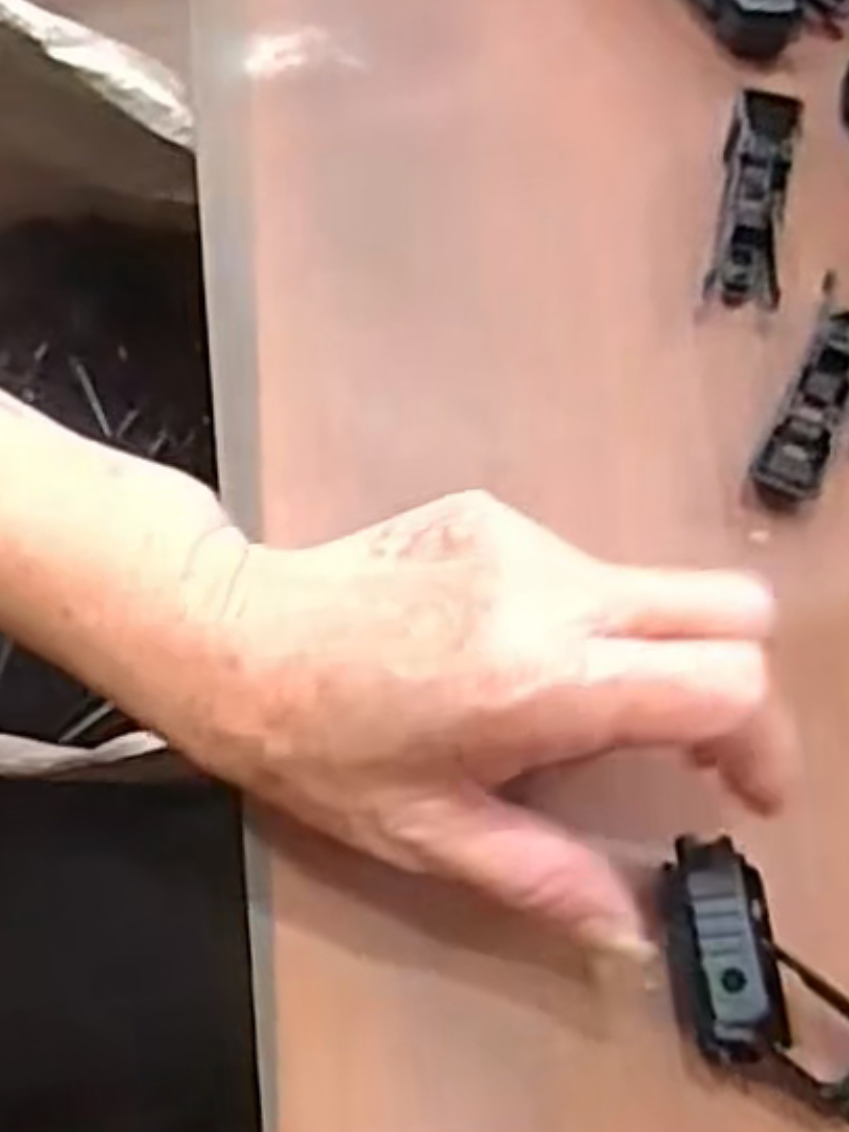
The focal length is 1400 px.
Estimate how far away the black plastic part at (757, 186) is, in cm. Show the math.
Endpoints: (765, 89), (738, 310)
Actual size ≈ 6.2 cm
Size in the image = √((765 − 738)² + (310 − 89)²) = 223 px
Distance from the camera = focal length × actual size ÷ size in the image = 1400 × 6.2 ÷ 223 = 38.9 cm
